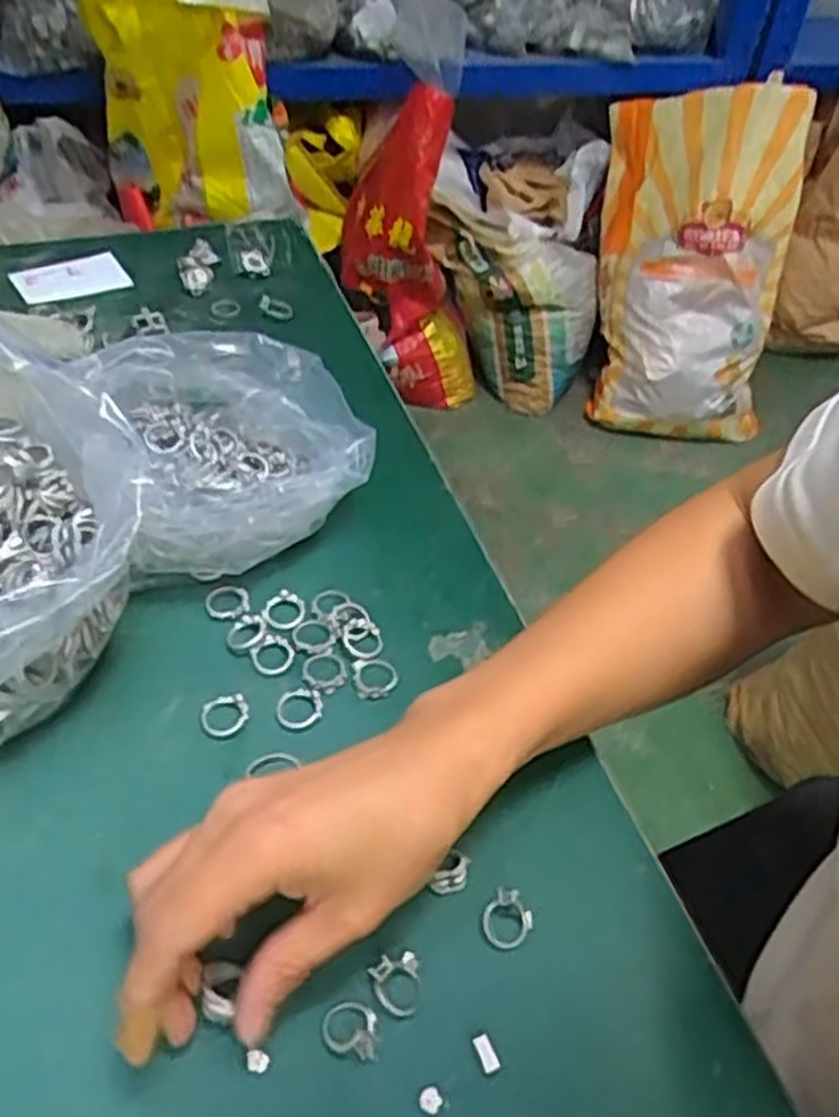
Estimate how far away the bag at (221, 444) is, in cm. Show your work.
Opposite edges: (141, 502), (376, 432)
Actual span ~ 12.6 cm
Apparent span = sqrt((376 - 141)**2 + (502 - 432)**2) = 245 px
Focal length ~ 900 px
Distance = focal length * actual span / apparent span = 900 * 12.6 / 245 = 46.3 cm
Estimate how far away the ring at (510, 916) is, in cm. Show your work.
Opposite edges: (505, 887), (505, 952)
Actual span ~ 2.4 cm
Apparent span = 952 - 887 = 65 px
Distance = focal length * actual span / apparent span = 900 * 2.4 / 65 = 33.2 cm
